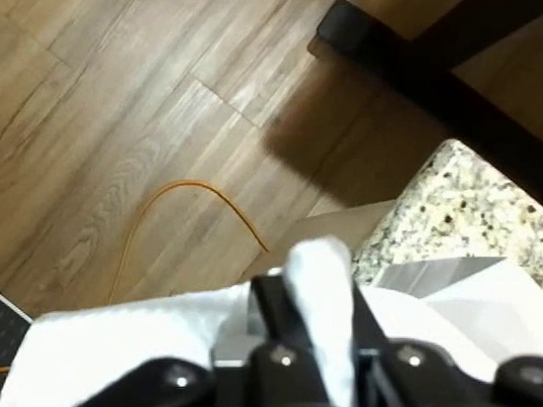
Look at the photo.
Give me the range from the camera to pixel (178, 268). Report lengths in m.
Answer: It's about 1.485 m away.
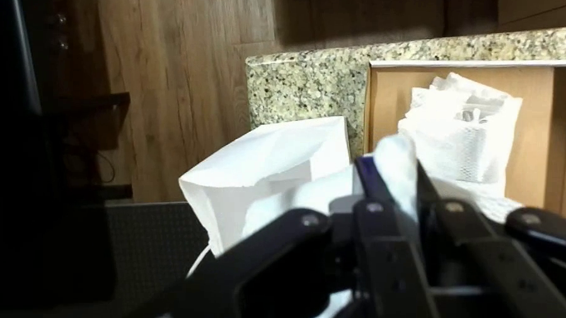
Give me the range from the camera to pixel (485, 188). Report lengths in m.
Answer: It's about 0.684 m away.
